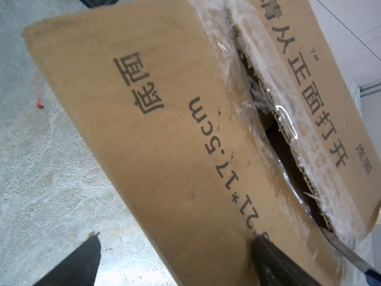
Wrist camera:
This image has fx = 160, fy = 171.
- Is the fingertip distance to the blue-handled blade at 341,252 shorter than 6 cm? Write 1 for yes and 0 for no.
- 0
